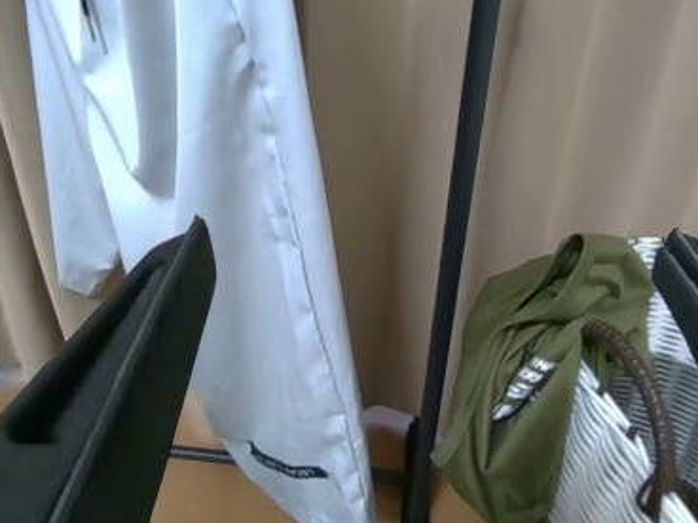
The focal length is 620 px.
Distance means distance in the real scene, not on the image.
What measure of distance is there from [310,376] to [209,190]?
173mm

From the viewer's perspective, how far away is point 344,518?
0.590 meters

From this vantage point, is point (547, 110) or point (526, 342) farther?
point (547, 110)

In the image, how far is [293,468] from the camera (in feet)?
1.900

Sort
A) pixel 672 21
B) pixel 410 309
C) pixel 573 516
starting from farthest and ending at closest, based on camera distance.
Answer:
pixel 410 309, pixel 672 21, pixel 573 516

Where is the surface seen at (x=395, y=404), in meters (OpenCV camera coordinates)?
(0.081, 0.247, 1.045)

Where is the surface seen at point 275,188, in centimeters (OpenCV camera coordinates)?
(-5.0, -5.0, 43.3)

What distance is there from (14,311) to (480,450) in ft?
2.420

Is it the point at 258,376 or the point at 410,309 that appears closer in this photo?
the point at 258,376

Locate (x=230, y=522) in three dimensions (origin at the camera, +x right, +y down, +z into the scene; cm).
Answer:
(-16.0, 35.6, 83.5)

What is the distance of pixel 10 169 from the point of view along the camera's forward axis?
31.33 inches

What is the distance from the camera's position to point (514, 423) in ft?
1.515

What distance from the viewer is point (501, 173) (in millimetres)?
770

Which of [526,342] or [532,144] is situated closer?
[526,342]

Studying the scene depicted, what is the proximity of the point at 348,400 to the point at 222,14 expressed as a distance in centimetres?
31.4

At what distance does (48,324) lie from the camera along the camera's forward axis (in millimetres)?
959

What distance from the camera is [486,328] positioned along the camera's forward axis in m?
0.520

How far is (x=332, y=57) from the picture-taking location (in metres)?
0.720

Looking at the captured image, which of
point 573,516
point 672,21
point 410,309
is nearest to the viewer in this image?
point 573,516

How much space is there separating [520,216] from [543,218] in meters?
0.030

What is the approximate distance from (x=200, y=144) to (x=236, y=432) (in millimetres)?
294

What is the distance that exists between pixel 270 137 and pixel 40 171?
0.456 metres

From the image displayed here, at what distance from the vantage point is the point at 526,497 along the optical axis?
48.5cm
